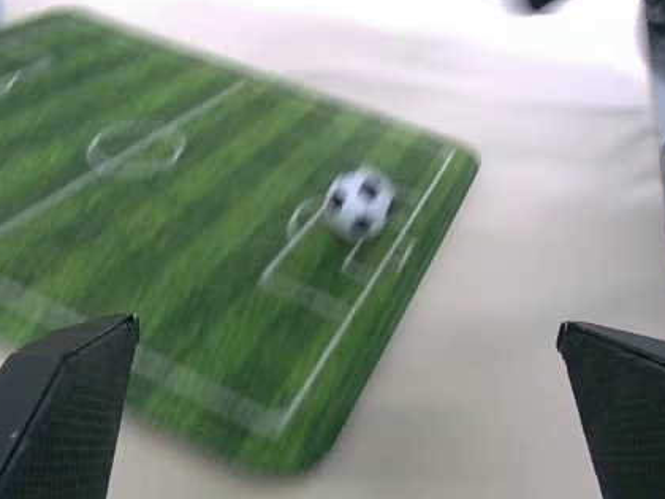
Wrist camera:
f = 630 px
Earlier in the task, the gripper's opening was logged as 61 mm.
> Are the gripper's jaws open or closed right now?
The gripper's jaws are open, with a wide gap between them.
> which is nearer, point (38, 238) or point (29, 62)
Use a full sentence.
Between point (38, 238) and point (29, 62), the one closer to the camera is point (38, 238).
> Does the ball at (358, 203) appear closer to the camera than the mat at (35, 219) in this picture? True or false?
False.
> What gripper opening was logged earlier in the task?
The gripper's opening was logged as 61 mm.
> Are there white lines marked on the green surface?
Yes, white lines are marked across the green surface.
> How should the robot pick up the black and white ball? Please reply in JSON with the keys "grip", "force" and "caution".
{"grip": "close the jaws on opposite sides of the ball", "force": "gentle", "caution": "it may roll away if nudged"}
